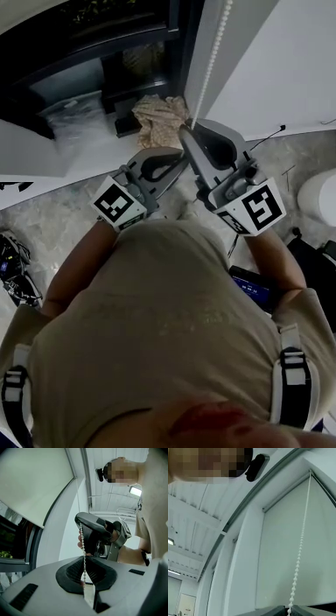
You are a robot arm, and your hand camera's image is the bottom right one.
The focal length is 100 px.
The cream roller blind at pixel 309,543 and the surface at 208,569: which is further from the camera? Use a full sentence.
In this photo, of the cream roller blind at pixel 309,543 and the surface at 208,569, the more distant one is the surface at 208,569.
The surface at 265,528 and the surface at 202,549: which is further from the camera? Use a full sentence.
In this photo, of the surface at 265,528 and the surface at 202,549, the more distant one is the surface at 202,549.
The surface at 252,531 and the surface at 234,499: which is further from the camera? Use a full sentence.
In this photo, of the surface at 252,531 and the surface at 234,499, the more distant one is the surface at 234,499.
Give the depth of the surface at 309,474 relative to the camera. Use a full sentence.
The surface at 309,474 appears at a camera distance of 92.3 cm.
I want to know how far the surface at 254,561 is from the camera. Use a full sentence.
From the viewpoint of this photo, the surface at 254,561 is 86.6 cm away.
